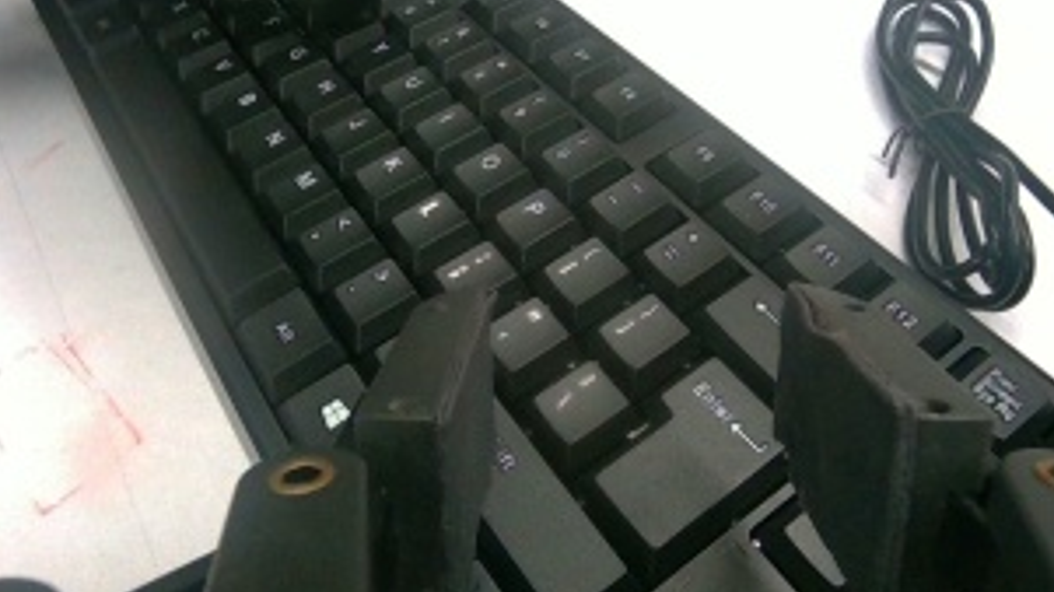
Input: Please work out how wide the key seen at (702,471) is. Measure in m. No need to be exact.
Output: About 0.02 m
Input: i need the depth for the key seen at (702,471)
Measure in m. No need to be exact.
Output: About 0.13 m
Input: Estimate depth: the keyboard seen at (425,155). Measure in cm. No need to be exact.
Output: About 19 cm
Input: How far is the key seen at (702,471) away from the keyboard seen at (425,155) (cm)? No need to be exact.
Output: About 10 cm
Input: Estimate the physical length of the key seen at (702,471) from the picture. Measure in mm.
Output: About 35 mm
